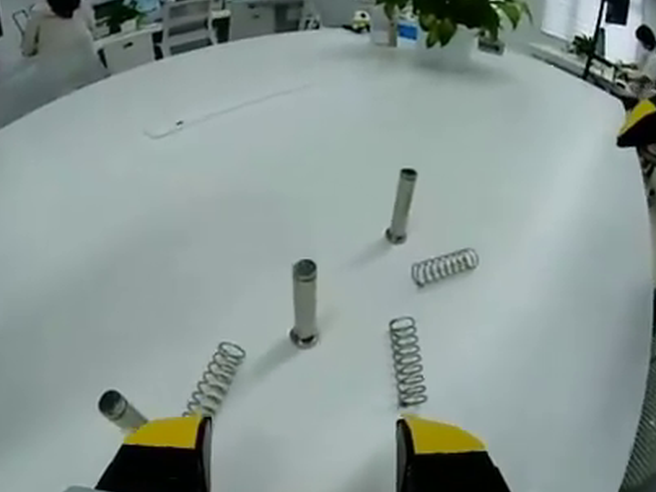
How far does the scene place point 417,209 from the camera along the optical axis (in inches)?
11.52

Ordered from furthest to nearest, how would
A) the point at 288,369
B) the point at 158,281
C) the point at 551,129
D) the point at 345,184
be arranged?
the point at 551,129, the point at 345,184, the point at 158,281, the point at 288,369

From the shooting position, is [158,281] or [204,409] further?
[158,281]

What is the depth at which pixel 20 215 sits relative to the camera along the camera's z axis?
10.97 inches

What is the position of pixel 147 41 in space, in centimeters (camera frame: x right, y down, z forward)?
(-140.8, -165.9, 212.0)

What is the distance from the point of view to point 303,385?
0.566ft

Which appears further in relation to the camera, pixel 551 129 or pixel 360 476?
pixel 551 129

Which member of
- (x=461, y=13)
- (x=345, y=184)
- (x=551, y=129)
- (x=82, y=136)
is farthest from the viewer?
(x=461, y=13)

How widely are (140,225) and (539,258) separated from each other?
342mm

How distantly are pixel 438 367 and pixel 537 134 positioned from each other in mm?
481

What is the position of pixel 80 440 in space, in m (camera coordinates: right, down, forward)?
(-0.136, 0.106, 0.131)

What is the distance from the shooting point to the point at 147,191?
30.3 centimetres

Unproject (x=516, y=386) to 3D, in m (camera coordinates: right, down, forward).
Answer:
(0.114, 0.082, 0.171)

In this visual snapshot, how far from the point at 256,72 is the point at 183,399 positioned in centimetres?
64.4

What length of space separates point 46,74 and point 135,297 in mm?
1127

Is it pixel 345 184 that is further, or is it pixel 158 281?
pixel 345 184

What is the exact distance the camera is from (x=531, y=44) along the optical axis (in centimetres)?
250.3

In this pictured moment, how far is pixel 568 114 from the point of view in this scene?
2.032 feet

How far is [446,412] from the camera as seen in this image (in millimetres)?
162

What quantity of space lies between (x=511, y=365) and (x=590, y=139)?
0.60m

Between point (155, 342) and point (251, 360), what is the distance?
0.06m

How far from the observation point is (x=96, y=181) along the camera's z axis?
1.052ft

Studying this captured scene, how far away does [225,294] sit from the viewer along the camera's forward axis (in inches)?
8.51
